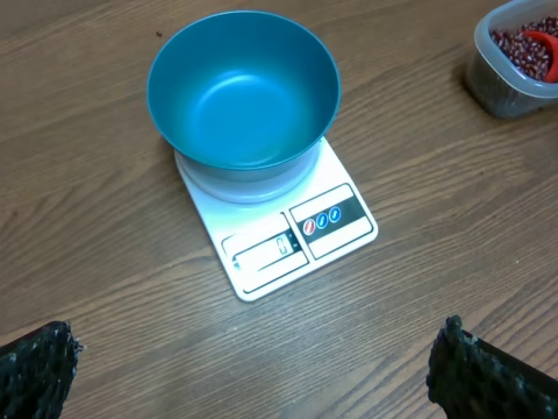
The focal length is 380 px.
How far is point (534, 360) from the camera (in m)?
0.341
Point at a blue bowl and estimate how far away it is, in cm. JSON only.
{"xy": [243, 82], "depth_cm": 39.7}
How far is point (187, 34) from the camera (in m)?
0.348
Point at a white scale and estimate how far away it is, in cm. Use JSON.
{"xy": [290, 220], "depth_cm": 36.6}
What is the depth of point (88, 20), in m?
0.490
